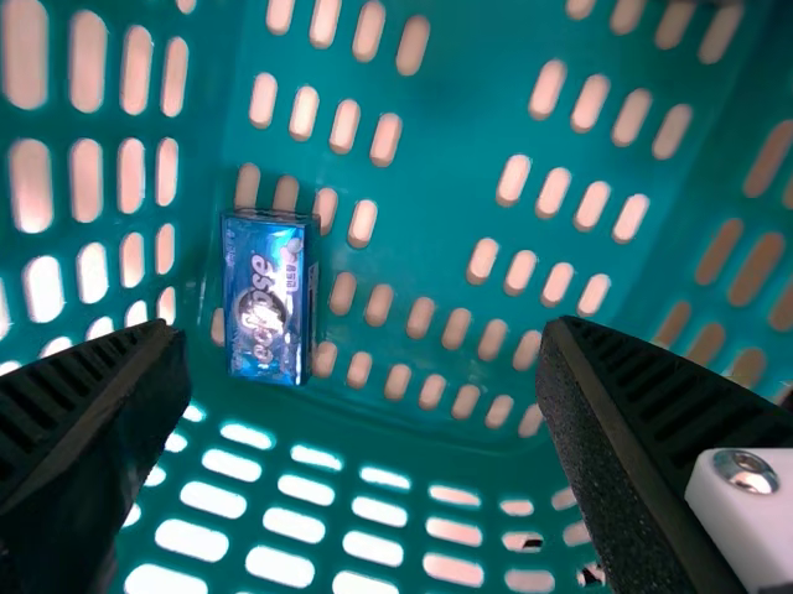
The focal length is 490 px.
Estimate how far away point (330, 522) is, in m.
0.201
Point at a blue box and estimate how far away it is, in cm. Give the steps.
Location: (270, 275)
Edges: (270, 212), (270, 383)
Apparent size = 383 - 212 = 171 px
Physical size ~ 7.8 cm
Distance from the camera = focal length * physical size / apparent size = 490 * 7.8 / 171 = 22.4 cm
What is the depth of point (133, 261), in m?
0.179
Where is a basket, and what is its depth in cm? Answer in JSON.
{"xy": [511, 163], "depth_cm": 20.2}
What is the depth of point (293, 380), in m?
0.221
